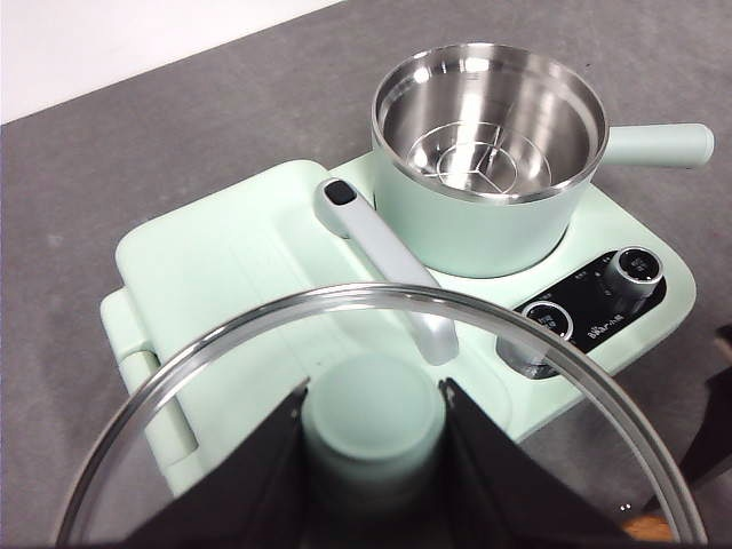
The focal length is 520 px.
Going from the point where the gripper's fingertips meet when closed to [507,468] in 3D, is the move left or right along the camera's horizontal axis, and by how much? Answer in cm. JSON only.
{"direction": "right", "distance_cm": 2.0}

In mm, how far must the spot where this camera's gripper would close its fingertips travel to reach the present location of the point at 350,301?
66

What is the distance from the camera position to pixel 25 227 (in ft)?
1.598

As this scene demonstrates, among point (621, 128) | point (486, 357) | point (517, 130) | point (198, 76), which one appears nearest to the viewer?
point (486, 357)

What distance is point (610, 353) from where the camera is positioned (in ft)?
1.123

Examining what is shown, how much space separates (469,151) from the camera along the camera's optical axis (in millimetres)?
417

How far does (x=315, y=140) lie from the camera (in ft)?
1.799

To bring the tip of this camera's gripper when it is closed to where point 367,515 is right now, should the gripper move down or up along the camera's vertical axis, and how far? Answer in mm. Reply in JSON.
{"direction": "down", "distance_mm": 17}

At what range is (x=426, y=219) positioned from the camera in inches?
13.48

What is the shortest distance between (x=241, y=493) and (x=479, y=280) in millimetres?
314

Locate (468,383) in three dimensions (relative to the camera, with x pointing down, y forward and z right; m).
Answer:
(0.062, 0.297, 0.054)

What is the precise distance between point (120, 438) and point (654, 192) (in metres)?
0.505

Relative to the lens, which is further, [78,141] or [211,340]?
[78,141]

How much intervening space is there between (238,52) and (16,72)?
238 millimetres

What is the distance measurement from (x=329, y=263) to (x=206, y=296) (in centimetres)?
8.3

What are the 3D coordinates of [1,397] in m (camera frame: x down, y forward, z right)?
(0.092, 0.391, -0.280)

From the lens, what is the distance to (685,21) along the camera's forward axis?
2.167ft

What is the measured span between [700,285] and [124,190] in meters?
0.532

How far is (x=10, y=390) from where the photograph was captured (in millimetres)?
394

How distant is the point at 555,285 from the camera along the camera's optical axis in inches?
14.57

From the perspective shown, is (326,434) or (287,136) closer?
(326,434)

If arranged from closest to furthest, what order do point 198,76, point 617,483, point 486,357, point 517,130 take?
point 486,357, point 617,483, point 517,130, point 198,76

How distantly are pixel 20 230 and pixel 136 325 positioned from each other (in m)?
0.245

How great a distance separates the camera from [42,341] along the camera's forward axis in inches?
16.46

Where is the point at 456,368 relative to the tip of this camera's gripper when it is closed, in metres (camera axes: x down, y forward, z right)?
(0.025, 0.181, 0.047)

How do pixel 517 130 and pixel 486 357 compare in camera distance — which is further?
pixel 517 130

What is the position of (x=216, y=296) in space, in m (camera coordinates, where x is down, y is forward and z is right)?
(0.014, 0.336, -0.102)
